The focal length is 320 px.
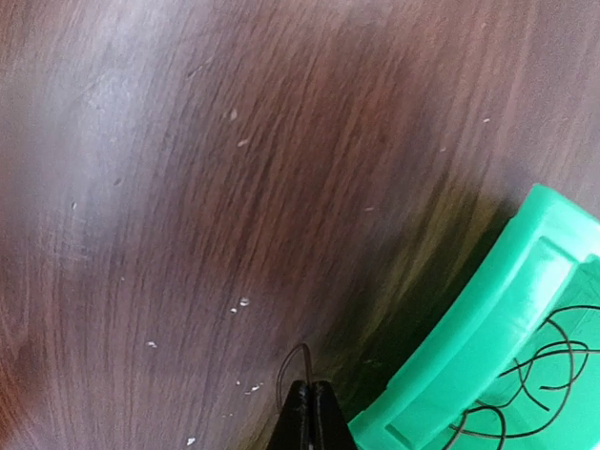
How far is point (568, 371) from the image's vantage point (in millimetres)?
160

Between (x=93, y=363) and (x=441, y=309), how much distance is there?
0.158 meters

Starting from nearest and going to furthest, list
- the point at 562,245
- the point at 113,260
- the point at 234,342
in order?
the point at 562,245 → the point at 113,260 → the point at 234,342

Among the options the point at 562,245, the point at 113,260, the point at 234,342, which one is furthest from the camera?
the point at 234,342

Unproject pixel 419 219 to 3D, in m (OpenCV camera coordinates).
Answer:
(0.043, -0.002, 0.112)

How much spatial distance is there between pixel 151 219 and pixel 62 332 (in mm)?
71

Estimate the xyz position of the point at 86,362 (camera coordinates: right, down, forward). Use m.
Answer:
(-0.096, 0.061, 0.114)

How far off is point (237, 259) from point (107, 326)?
6.2 centimetres

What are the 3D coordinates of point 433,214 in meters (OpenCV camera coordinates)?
(0.049, -0.004, 0.113)

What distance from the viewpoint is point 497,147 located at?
107 mm

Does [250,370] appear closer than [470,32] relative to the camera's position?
No

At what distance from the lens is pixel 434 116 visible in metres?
0.099

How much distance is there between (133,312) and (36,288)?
0.044 metres

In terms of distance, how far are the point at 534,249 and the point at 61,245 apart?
0.525ft

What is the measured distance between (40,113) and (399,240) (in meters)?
0.132

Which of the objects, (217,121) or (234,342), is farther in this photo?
(234,342)

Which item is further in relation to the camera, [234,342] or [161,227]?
[234,342]

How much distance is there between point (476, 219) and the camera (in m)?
0.117

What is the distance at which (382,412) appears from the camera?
107mm

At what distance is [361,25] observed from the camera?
84 mm

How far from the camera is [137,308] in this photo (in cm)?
10.8

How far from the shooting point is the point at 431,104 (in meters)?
0.097

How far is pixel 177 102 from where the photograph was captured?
8.5cm
